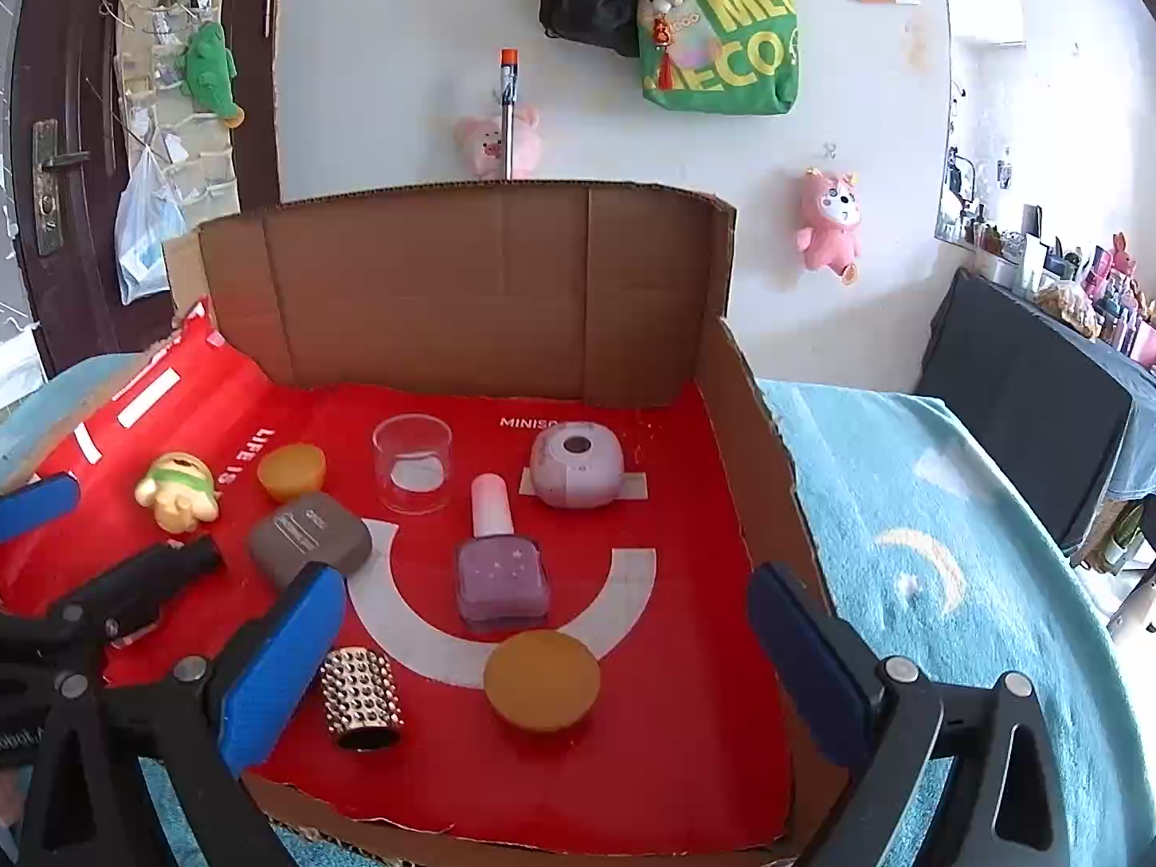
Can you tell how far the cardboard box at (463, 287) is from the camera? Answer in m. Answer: In camera coordinates, the cardboard box at (463, 287) has a depth of 0.279 metres.
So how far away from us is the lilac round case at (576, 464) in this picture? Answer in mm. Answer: The camera sees the lilac round case at (576, 464) at a depth of 227 millimetres.
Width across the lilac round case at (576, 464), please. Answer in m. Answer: The true width of the lilac round case at (576, 464) is 0.046 metres.
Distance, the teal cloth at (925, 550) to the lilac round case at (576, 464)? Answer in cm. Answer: The vector from the teal cloth at (925, 550) to the lilac round case at (576, 464) has a length of 20.0 centimetres.
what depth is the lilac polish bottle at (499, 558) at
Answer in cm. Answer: From the lens, the lilac polish bottle at (499, 558) is about 18.0 centimetres away.
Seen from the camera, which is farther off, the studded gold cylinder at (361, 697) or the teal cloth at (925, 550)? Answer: Depth comparison of the studded gold cylinder at (361, 697) and the teal cloth at (925, 550): the farther is the teal cloth.
